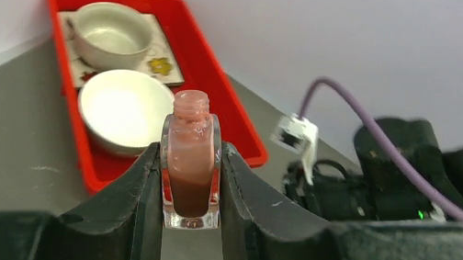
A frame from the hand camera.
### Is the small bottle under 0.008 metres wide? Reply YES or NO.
NO

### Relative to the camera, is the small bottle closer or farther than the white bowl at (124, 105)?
closer

